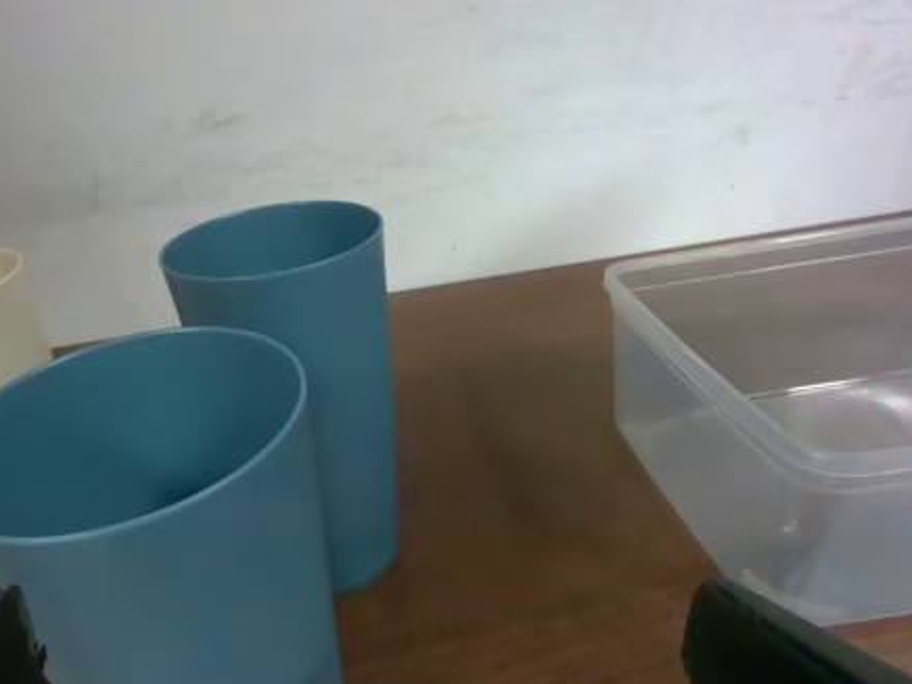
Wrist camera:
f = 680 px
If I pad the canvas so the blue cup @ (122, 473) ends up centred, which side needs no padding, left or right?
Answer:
right
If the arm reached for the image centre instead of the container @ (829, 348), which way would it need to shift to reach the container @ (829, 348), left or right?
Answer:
right
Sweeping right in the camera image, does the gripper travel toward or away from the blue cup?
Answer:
away from
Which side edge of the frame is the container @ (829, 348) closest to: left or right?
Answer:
right
